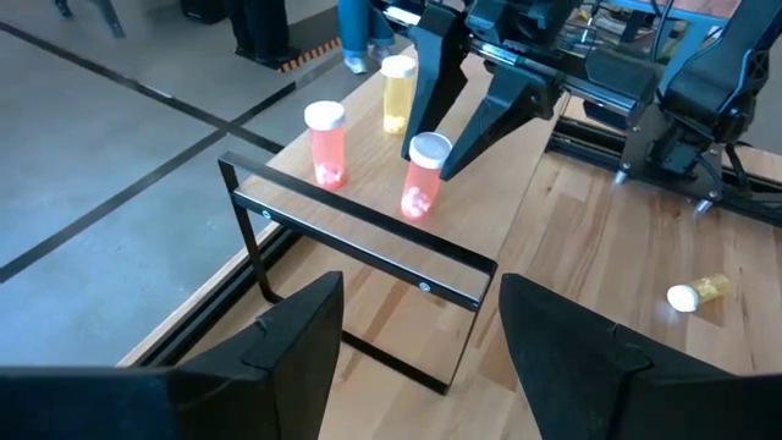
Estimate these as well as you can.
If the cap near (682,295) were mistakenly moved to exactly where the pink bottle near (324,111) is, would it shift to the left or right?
left
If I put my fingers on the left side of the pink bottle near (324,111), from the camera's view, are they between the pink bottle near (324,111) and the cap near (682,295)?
no
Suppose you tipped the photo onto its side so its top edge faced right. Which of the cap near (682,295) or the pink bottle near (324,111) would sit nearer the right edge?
the pink bottle
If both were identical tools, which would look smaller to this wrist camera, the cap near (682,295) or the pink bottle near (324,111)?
the cap
